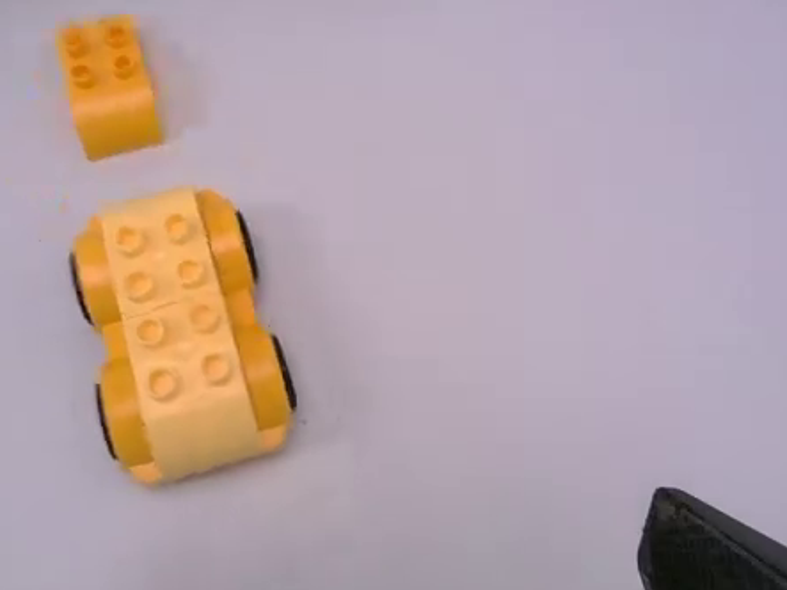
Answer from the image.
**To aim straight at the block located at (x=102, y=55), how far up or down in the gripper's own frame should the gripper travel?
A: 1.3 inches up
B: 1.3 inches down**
A

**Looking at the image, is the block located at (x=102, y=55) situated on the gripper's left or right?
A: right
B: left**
B

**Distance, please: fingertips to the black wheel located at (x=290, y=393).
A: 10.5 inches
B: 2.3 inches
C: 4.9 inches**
C

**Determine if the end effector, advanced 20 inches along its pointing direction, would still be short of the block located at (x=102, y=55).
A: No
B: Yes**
A

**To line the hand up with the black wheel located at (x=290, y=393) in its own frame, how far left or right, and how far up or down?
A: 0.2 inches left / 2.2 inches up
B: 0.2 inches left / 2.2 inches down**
B

